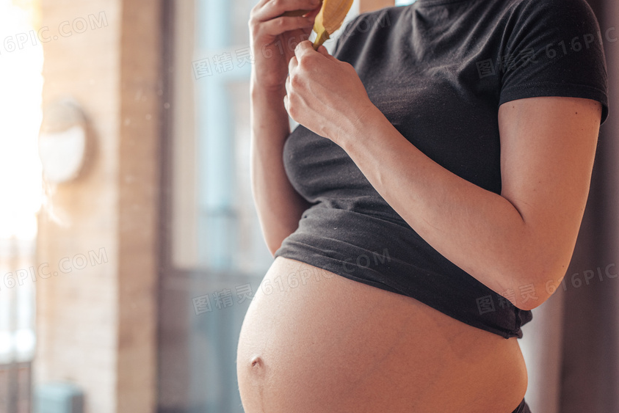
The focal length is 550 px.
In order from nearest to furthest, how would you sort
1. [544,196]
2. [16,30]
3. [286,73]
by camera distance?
[544,196] → [286,73] → [16,30]

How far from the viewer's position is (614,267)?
3.58 ft

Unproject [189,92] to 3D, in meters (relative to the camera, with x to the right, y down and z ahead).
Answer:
(-0.42, -0.40, 1.90)

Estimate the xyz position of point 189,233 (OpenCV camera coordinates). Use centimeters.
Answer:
(-42, 9, 190)

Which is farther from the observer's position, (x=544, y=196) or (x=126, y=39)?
(x=126, y=39)

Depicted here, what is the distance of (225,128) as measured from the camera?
5.93 ft

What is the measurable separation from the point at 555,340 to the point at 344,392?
62cm

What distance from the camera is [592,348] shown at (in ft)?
3.70

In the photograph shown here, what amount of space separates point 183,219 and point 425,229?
142 cm

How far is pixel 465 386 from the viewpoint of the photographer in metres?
0.66

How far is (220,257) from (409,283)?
1233mm

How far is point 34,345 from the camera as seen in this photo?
196cm

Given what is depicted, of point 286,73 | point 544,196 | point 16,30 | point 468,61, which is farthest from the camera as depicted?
point 16,30

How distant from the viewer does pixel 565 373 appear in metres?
1.15

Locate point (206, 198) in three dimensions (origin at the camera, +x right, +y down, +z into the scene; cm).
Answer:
(-35, -3, 186)

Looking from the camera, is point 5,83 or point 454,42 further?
point 5,83

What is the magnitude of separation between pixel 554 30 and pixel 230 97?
4.26 ft

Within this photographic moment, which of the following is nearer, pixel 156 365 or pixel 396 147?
pixel 396 147

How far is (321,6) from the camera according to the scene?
74 centimetres

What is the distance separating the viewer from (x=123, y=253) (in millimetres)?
1900

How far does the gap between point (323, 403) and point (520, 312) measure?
0.90ft

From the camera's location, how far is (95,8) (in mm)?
1891

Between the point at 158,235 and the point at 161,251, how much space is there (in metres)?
0.06
